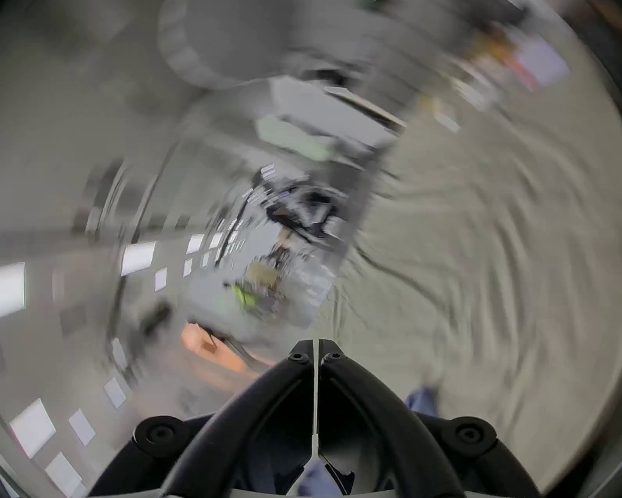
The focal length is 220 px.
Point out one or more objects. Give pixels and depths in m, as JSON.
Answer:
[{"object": "green sheet", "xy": [486, 247], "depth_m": 0.352}]

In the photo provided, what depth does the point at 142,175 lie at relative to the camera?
275.6cm

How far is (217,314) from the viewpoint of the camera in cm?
670.5

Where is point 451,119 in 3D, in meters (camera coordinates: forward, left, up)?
(0.651, -0.543, 0.499)

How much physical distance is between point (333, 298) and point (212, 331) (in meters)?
7.073

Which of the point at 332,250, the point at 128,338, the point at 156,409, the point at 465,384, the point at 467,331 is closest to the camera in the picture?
the point at 465,384

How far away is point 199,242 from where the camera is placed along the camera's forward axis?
23.656 ft

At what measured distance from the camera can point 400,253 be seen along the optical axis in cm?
66.4

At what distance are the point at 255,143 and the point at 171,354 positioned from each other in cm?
724.4

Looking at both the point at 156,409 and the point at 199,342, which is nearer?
the point at 156,409

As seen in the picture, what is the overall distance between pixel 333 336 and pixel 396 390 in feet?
1.338

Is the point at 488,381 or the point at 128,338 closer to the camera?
the point at 488,381

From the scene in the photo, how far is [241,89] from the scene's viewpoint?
5485 millimetres

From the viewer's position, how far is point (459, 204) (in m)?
0.484

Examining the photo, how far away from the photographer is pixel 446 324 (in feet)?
1.199

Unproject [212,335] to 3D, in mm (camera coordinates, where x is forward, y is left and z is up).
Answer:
(6651, 3307, -2908)

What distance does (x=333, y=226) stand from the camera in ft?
11.826

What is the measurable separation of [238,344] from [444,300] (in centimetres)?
763.4
